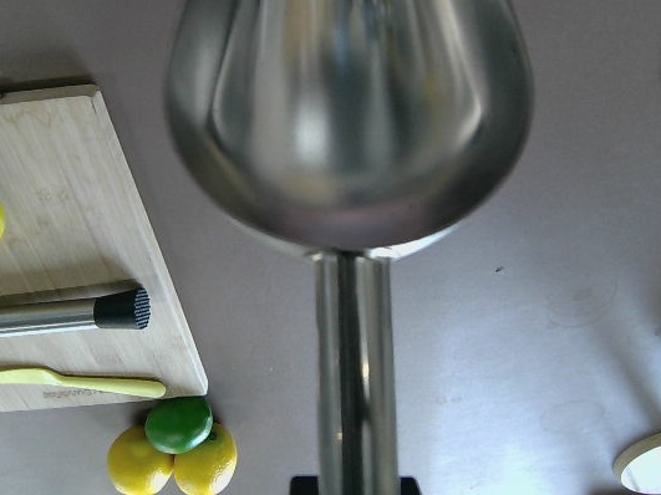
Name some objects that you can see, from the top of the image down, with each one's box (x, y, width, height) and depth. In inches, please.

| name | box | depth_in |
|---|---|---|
| green lime | [144, 397, 69, 57] | 21.4 |
| yellow lemon | [174, 424, 64, 71] | 22.2 |
| yellow lemon | [107, 427, 66, 68] | 22.1 |

